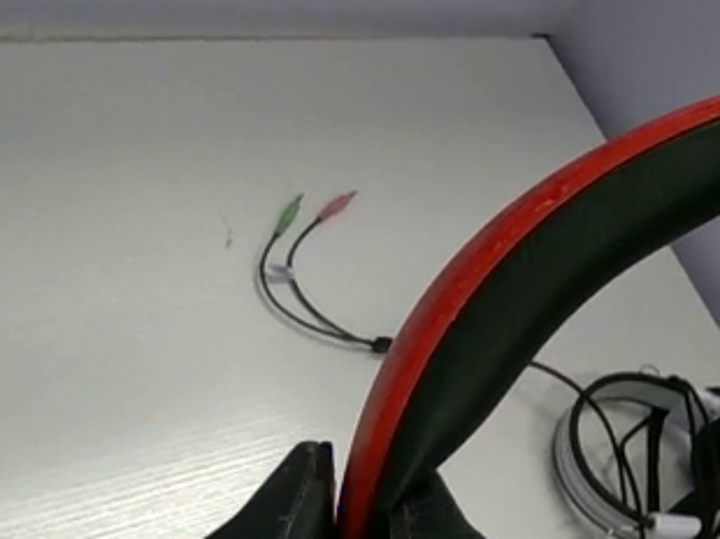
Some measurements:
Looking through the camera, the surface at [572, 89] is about 96.3 cm away.
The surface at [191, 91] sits 73.3 cm from the camera.
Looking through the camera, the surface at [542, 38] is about 99.5 cm away.
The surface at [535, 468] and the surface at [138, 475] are 29.7 cm apart.
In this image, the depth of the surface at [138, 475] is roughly 54.3 cm.
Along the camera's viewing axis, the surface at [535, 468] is 67.3 cm out.
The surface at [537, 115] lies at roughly 91.7 cm from the camera.
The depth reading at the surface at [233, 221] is 68.0 cm.
